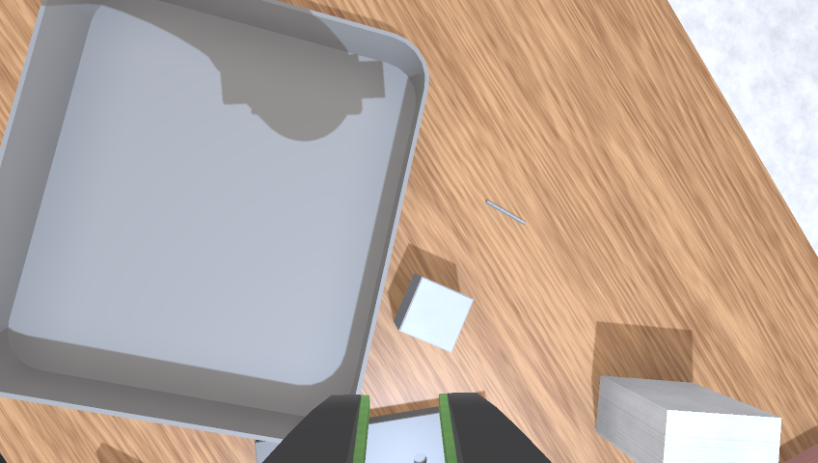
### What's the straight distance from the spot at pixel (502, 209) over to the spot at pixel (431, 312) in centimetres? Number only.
10.0

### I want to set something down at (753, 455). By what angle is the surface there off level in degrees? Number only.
0

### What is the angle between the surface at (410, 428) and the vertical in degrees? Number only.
90

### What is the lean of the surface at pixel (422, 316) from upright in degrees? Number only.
90

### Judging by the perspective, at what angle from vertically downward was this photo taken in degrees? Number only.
8

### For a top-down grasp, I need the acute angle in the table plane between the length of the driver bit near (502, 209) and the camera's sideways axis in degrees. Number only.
29

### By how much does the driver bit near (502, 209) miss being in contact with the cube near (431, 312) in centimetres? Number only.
6.9

